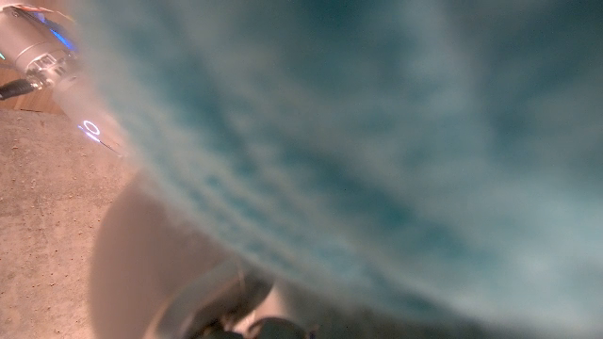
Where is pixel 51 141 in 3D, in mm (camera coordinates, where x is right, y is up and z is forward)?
(-853, 107, 728)

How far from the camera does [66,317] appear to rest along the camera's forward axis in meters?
0.662

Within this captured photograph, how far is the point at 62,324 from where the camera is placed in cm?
65.3

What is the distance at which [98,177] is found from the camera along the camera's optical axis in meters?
0.785

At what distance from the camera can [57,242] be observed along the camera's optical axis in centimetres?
68.9

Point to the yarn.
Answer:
(377, 141)

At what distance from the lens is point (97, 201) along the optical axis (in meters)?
0.767

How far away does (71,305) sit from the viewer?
0.675 metres

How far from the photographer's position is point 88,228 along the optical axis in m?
0.736

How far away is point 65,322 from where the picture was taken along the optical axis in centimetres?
65.8

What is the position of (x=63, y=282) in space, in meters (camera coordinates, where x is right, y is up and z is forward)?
(-0.754, -0.317, 0.678)
